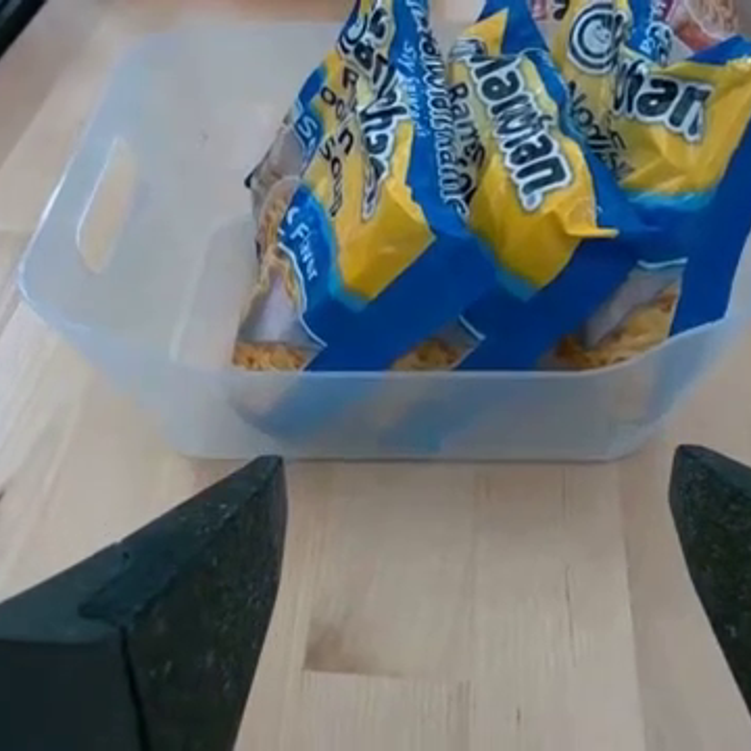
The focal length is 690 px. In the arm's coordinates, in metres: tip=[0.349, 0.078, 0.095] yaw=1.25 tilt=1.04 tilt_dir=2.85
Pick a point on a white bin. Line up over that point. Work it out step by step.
White bin: at (144, 311)
Going straight down, the gripper lands at: (464, 672)
Error right in the image ≈ -0.119 m
Error up in the image ≈ 0.132 m
Image right, in the arm's axes = (cos(yaw), sin(yaw)) = (cos(1.25), sin(1.25)) = (0.315, 0.949)
Image up, in the arm's axes = (-sin(yaw), cos(yaw)) = (-0.949, 0.315)
Move = error right × image right + error up × image up = -0.119 × (0.315, 0.949) + 0.132 × (-0.949, 0.315) = (-0.163, -0.071) m
Goal = tip + move = (0.349, 0.078) + (-0.163, -0.071) = (0.186, 0.007) m
Distance to move = √((-0.163)² + (-0.071)²) = 0.178 m
Lined up before the move (within 0.02 m)? 0.178 ≥ 0.02, so no
